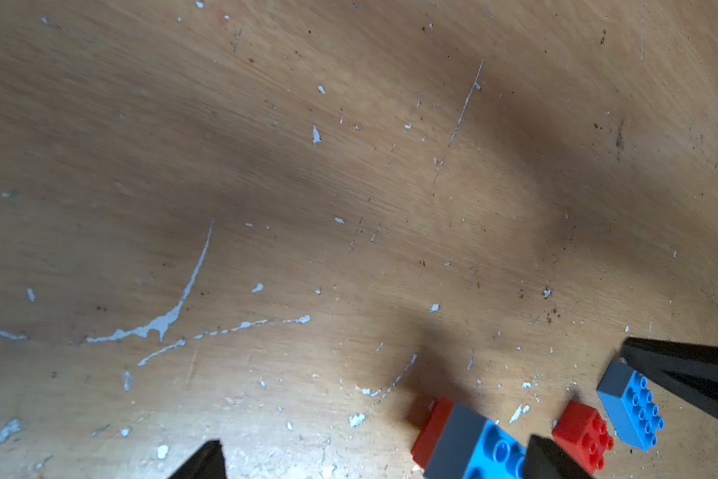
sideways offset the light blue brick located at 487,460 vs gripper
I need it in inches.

Right 2.1in

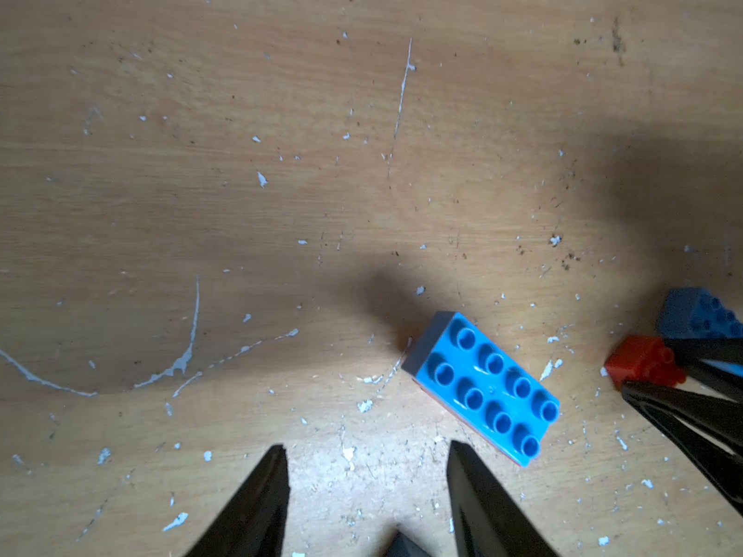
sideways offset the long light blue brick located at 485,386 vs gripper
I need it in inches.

Right 2.4in

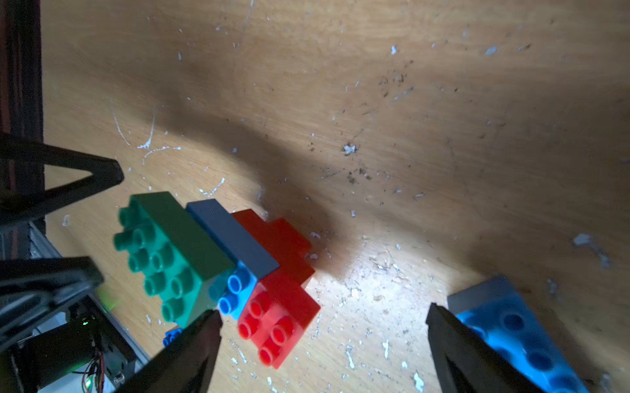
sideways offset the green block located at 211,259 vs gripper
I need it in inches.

Left 2.0in

